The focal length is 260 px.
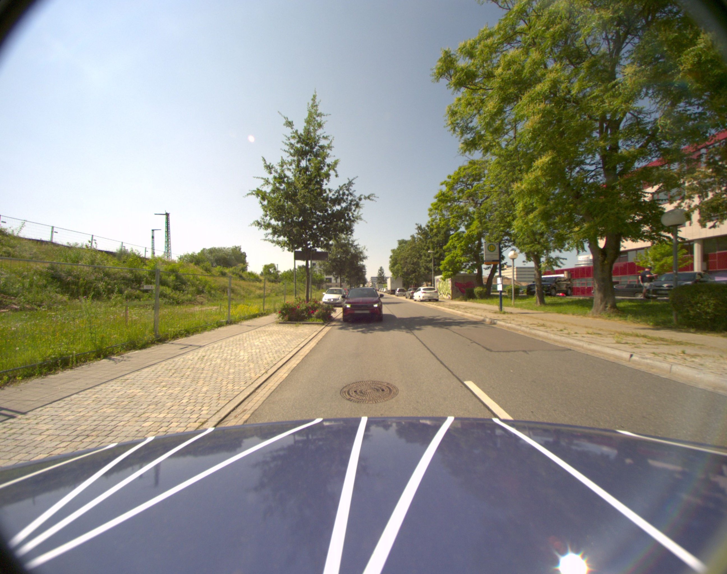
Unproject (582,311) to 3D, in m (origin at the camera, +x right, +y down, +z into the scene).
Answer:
(9.59, 0.97, 11.25)

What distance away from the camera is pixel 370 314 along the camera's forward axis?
11.2 meters

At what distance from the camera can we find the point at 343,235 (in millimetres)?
12606

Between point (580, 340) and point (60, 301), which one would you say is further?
point (60, 301)

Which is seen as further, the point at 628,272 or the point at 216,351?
the point at 628,272

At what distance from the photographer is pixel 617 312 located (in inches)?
385

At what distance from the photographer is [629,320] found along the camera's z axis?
8.82 m

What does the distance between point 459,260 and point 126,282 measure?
26371 millimetres

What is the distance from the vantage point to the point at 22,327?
7.21 metres

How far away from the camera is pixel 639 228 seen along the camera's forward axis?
9.36 m

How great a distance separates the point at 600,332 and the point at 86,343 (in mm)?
13368

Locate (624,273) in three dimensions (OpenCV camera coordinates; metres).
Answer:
(40.81, -2.49, 40.14)

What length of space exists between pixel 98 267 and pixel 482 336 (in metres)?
23.3

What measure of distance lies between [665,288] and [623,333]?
915cm

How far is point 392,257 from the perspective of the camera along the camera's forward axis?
181 ft

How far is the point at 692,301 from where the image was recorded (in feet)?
22.2

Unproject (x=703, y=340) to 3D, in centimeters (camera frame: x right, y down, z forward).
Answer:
(841, 127, 635)

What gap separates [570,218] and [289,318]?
12207mm

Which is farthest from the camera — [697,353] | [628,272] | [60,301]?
[628,272]

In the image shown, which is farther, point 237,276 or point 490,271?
point 237,276

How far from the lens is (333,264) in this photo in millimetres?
24965

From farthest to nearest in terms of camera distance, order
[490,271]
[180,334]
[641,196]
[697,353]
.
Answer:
1. [490,271]
2. [641,196]
3. [180,334]
4. [697,353]

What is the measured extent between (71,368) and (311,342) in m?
4.97
